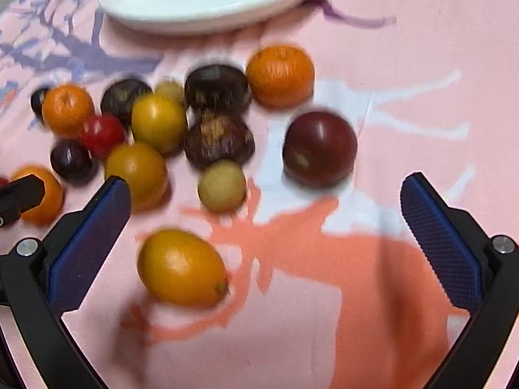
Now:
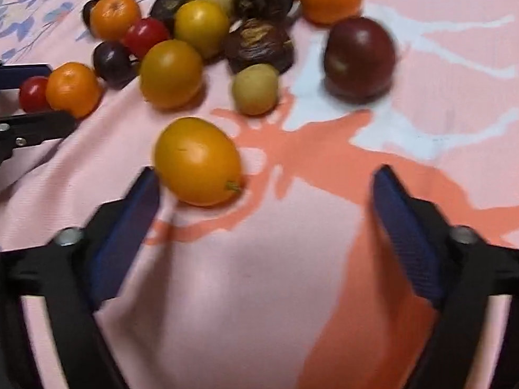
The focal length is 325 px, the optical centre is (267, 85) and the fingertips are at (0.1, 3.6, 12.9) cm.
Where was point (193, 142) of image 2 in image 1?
[176, 257]
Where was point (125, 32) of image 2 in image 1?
[79, 129]
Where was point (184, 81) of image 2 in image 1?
[150, 186]
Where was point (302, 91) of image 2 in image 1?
[266, 183]
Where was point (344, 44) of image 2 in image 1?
[305, 139]
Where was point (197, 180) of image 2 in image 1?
[187, 287]
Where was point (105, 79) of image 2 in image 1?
[65, 178]
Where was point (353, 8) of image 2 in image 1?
[306, 91]
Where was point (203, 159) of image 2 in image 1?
[189, 272]
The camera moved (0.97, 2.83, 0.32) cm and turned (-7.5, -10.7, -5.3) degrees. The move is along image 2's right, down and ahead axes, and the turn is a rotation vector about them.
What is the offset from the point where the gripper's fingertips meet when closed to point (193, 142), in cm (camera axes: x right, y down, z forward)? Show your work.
Match in image 1: (176, 257)
Lens distortion: too large to triangulate
Depth ≈ 12.5 cm
Right of the camera = (x − centre x) × depth / focal length = (193 − 267) × 12.5 / 325 = -2.8 cm
Down from the camera = (y − centre y) × depth / focal length = (142 − 85) × 12.5 / 325 = 2.2 cm
Offset = (right, down, depth) − fingertips = (-2.8, 2.2, 12.5) − (0.1, 3.6, 12.9) = (-2.9, -1.4, -0.4) cm
If I closed now, would that point be between the fingertips? maybe
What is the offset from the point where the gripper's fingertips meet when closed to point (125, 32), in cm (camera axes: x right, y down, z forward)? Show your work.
Match in image 1: (79, 129)
Lens distortion: too large to triangulate
Depth ≈ 21.4 cm
Right of the camera ≈ -10.2 cm
Down from the camera ≈ -3.7 cm
Offset = (right, down, depth) − fingertips = (-10.2, -3.7, 21.4) − (0.1, 3.6, 12.9) = (-10.3, -7.3, 8.5) cm
If I closed now, would that point be between the fingertips? no
